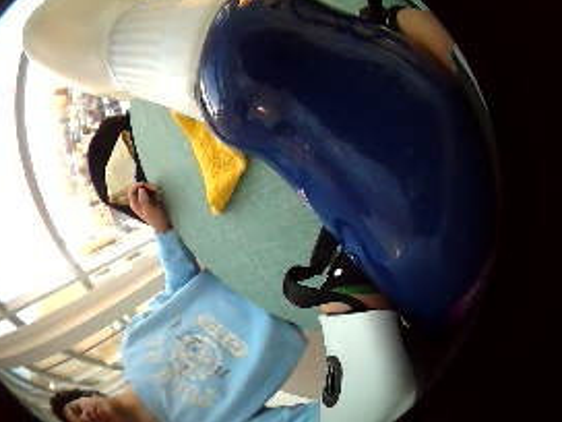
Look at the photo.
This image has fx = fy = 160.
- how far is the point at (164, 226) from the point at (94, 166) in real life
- 0.529 metres
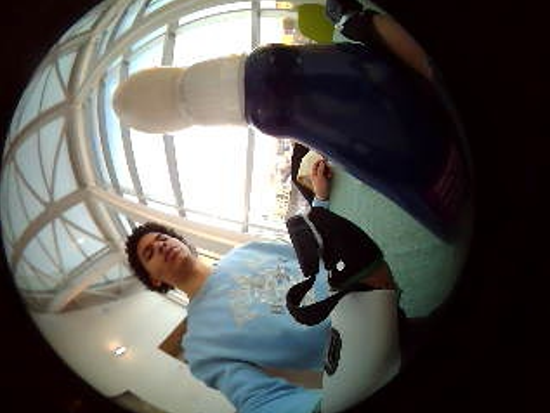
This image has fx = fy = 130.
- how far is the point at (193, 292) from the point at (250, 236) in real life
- 1.410 metres
